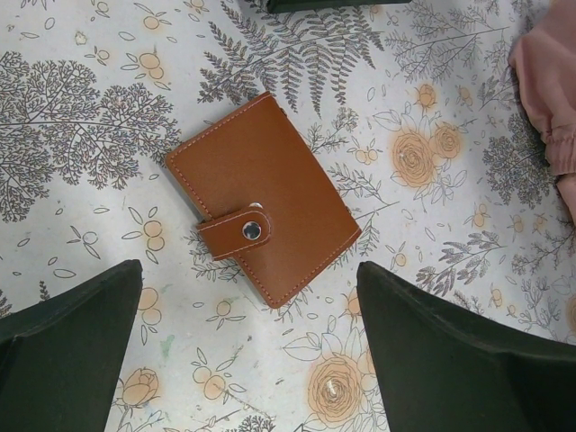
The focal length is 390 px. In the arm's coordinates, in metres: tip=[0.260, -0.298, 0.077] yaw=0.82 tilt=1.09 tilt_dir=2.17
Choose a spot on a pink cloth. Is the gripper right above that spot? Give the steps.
Pink cloth: at (572, 60)
Going straight down, the gripper lands at: (200, 274)
Error right in the picture ~ 0.294 m
Error up in the picture ~ 0.176 m
Picture right, in the arm's axes = (cos(yaw), sin(yaw)) = (cos(0.82), sin(0.82)) = (0.682, 0.731)
Picture up, in the arm's axes = (-sin(yaw), cos(yaw)) = (-0.731, 0.682)
Move = error right * picture right + error up * picture up = 0.294 * (0.682, 0.731) + 0.176 * (-0.731, 0.682) = (0.072, 0.335) m
New position = tip + move = (0.260, -0.298) + (0.072, 0.335) = (0.332, 0.037) m
Length of the move = sqrt(0.072**2 + 0.335**2) = 0.343 m
Lined up (within 0.02 m)? 0.343 >= 0.02, so no
